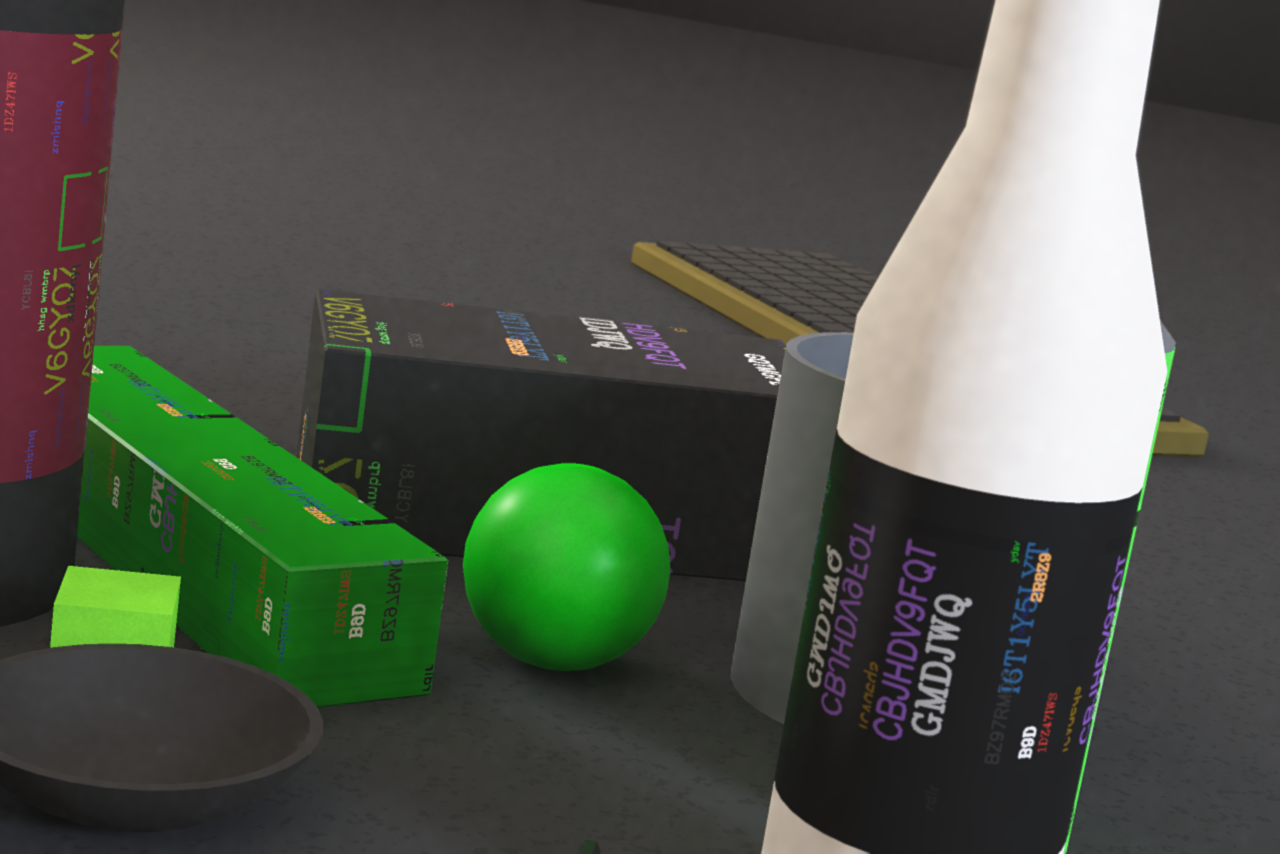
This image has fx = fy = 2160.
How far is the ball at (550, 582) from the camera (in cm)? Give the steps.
Physical size ≈ 5.6 cm
Opposite edges: (493, 640), (639, 494)
Apparent size = √((639 − 493)² + (640 − 494)²) = 206 px
Distance from the camera = focal length × physical size ÷ apparent size = 2160 × 5.6 ÷ 206 = 58.7 cm
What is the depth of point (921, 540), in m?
0.400
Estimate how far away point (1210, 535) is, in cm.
84.0
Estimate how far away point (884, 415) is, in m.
0.403
